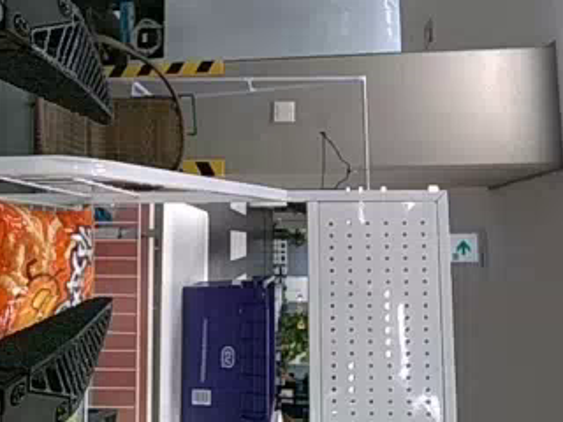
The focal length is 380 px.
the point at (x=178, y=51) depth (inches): 96.8
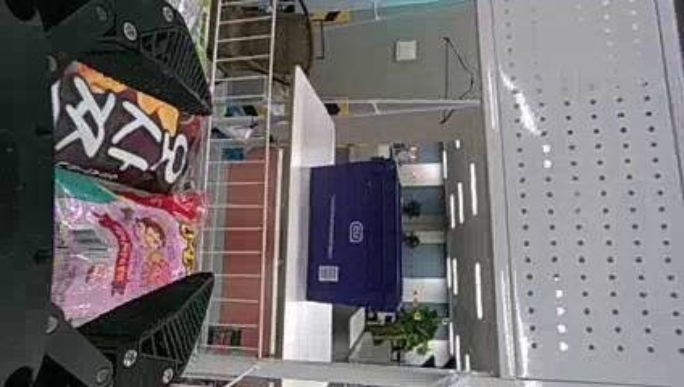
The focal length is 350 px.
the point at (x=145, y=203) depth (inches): 11.8
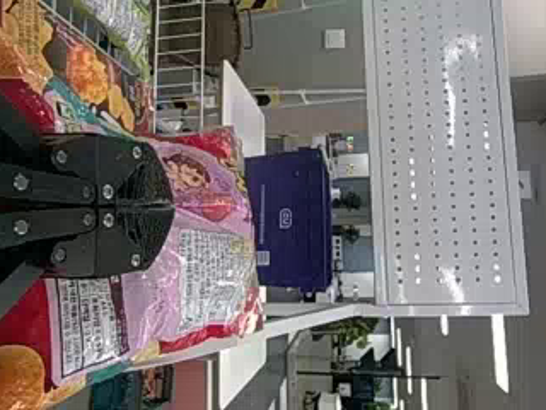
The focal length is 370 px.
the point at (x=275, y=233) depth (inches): 54.7
